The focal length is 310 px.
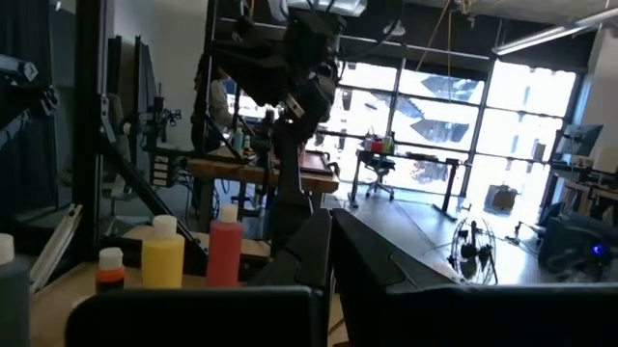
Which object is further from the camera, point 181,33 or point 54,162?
point 181,33

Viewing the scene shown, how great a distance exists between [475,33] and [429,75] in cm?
76.8

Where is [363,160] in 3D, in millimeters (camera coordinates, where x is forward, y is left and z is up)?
(4174, -761, 134)

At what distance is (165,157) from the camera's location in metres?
1.636

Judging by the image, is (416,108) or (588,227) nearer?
(588,227)

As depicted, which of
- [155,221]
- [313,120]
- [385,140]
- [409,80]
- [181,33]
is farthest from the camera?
[409,80]

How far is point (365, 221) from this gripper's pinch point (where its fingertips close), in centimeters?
354.1

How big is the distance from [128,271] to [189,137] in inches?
54.88

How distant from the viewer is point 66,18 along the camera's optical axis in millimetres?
2573

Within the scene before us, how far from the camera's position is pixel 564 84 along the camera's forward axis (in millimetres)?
4158

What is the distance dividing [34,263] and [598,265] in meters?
3.663

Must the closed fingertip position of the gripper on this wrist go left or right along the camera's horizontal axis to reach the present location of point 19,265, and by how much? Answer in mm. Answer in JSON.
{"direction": "left", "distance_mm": 284}

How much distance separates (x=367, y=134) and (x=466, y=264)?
266.4cm

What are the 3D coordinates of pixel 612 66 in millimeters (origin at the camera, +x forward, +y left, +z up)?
(3634, -3592, 1225)

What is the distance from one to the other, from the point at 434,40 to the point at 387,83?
0.805 metres

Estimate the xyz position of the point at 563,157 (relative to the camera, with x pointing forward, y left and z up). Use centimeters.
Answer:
(350.4, -291.5, 14.6)

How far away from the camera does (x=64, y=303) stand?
1.464ft

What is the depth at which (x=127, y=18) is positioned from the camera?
3.426 metres

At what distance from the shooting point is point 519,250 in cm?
333.2

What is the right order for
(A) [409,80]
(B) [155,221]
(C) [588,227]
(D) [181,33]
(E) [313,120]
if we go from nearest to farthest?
(E) [313,120], (B) [155,221], (C) [588,227], (D) [181,33], (A) [409,80]

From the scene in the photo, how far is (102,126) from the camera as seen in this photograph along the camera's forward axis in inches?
20.48

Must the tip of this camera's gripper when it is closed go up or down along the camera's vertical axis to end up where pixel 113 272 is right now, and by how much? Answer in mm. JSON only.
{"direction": "down", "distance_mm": 117}

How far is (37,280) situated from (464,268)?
2358 mm

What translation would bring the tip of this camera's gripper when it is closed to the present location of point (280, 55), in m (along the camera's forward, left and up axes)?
(0.250, 0.040, 0.151)

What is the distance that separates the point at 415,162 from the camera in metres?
4.511

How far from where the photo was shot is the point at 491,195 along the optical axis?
443.9 cm
